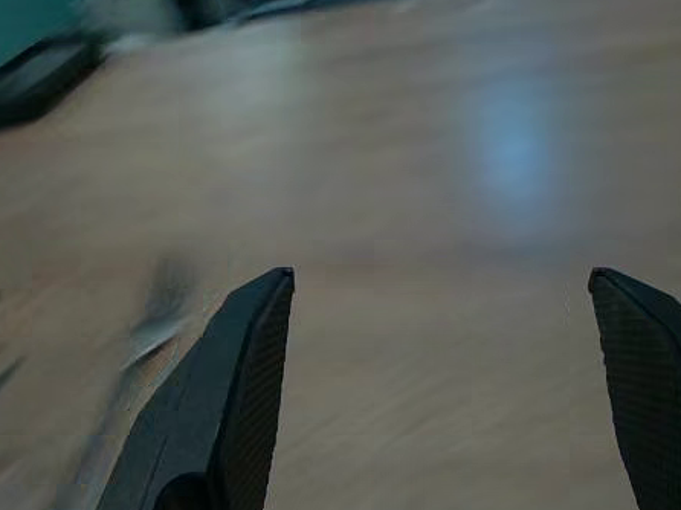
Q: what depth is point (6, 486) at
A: 0.229 m
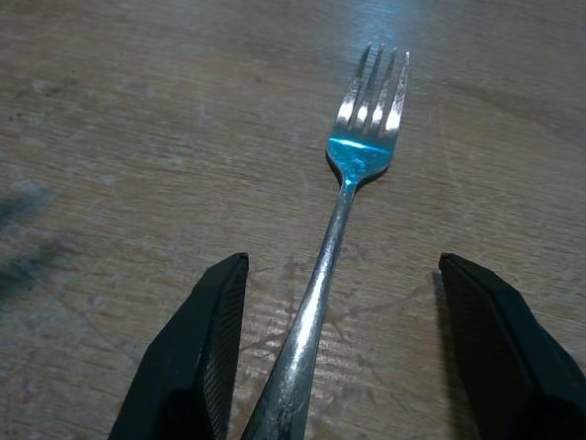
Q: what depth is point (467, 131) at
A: 0.142 m
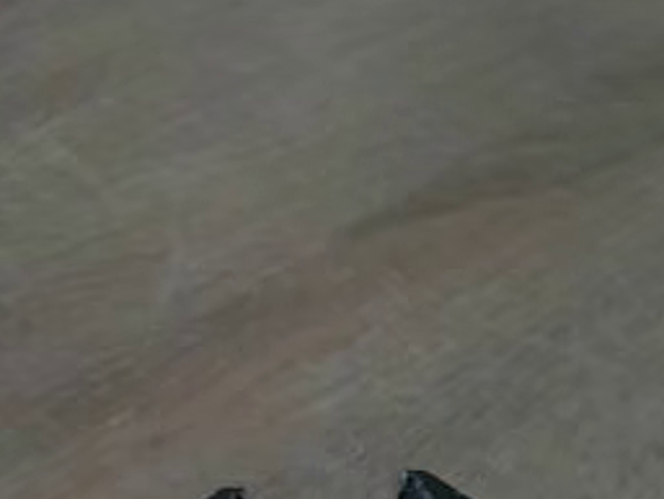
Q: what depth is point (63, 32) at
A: 0.318 m
